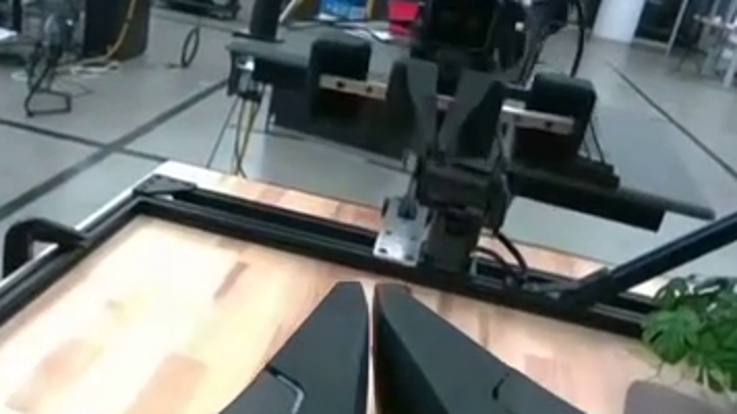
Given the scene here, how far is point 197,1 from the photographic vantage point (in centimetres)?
503.2

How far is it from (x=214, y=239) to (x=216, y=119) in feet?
10.027

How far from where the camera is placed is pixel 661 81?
5265 mm

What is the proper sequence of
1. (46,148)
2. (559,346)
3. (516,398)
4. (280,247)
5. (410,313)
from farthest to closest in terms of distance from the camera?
(46,148) → (280,247) → (559,346) → (410,313) → (516,398)

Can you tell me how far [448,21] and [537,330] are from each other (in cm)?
38.1

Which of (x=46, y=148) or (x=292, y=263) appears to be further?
(x=46, y=148)

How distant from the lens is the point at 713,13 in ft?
17.295

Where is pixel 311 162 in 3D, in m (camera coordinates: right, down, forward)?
(-0.305, -0.232, 3.478)

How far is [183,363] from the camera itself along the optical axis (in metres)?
0.547

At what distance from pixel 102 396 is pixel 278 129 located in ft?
10.384

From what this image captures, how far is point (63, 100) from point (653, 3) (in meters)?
4.334

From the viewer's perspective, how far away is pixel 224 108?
3872mm

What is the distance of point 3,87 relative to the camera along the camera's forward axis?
11.373 feet

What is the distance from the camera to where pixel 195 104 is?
3.839 meters

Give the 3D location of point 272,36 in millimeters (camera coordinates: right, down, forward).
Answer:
(-169, -296, 1148)

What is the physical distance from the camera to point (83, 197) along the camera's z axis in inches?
99.70

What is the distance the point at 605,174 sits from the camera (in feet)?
3.290

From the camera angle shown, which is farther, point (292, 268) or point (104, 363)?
point (292, 268)

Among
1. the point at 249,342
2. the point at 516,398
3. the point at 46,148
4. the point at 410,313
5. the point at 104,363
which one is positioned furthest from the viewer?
the point at 46,148

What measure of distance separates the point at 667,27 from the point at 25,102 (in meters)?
4.593

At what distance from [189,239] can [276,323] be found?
174 mm

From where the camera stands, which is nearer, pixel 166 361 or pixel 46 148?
pixel 166 361

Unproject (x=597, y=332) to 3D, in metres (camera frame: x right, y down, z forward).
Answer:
(0.239, 0.132, 0.734)
